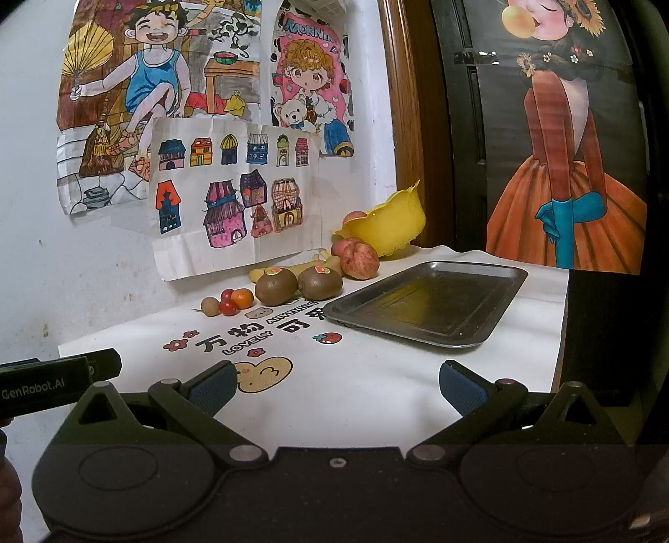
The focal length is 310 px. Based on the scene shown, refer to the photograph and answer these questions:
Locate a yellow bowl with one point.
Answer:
[388, 228]

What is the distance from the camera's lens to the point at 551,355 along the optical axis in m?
0.250

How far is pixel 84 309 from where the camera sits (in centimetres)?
33.0

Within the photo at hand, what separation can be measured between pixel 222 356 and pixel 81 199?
295 mm

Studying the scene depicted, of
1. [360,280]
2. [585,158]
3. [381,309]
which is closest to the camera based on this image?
[381,309]

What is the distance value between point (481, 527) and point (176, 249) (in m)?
0.485

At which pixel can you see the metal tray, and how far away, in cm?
(427, 303), 40.2 cm

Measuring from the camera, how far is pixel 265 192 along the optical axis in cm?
53.7

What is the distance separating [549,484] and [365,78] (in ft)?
2.893

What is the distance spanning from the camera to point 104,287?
35.3 cm

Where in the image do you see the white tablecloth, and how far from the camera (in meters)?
[375, 387], 0.243 meters

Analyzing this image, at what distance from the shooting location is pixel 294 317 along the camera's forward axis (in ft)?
1.288

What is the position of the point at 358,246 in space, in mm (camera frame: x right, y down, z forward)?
(34, -68, 503)

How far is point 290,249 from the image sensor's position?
1.991 feet

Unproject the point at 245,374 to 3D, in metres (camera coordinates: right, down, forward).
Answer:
(-0.084, 0.079, 0.269)

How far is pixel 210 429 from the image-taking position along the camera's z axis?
0.062 meters

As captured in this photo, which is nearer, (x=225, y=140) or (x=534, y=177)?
(x=225, y=140)

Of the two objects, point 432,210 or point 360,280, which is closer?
point 360,280

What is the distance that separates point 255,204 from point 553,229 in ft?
2.735

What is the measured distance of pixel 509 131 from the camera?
735mm
